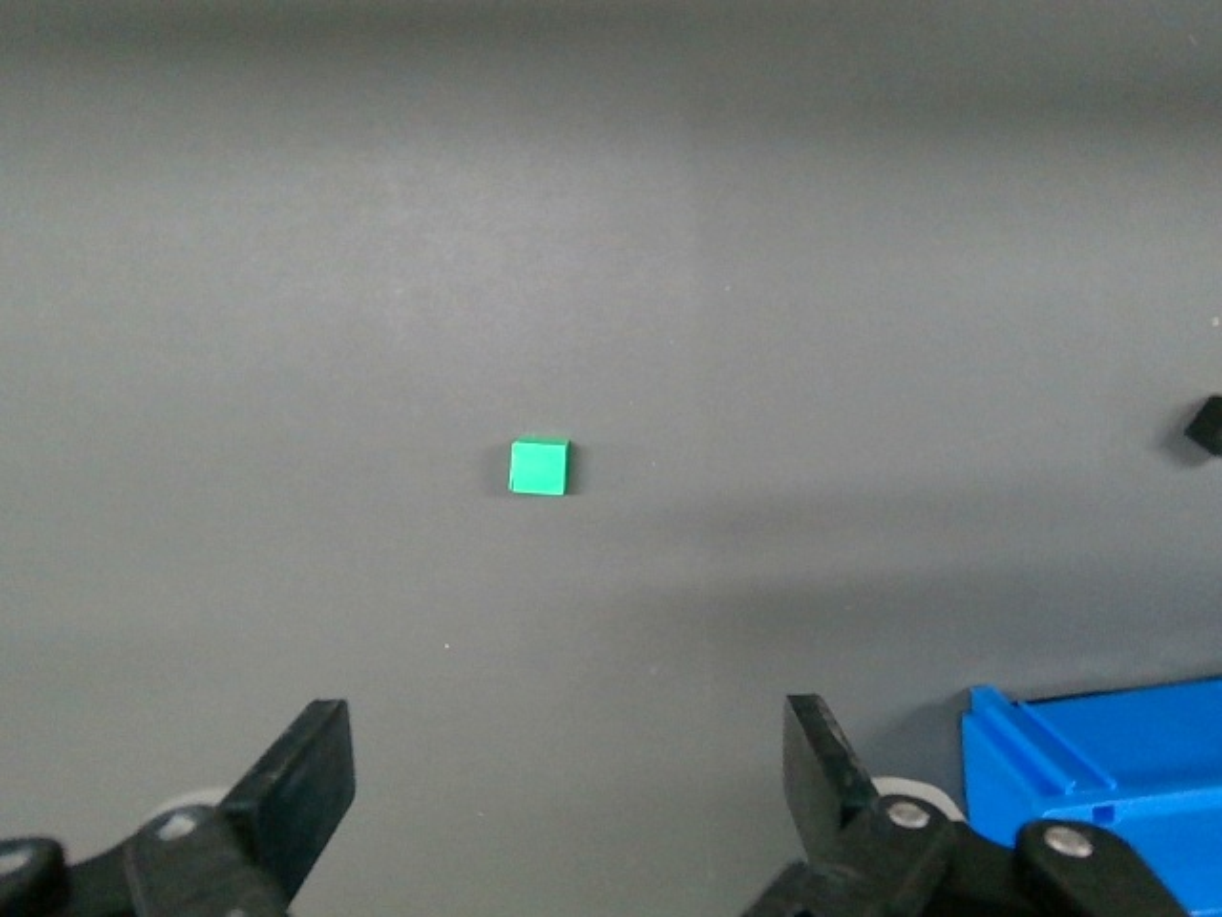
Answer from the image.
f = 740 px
The width across the green cube works out to 0.044 m.
Measured from the camera, the green cube is 0.533 m away.
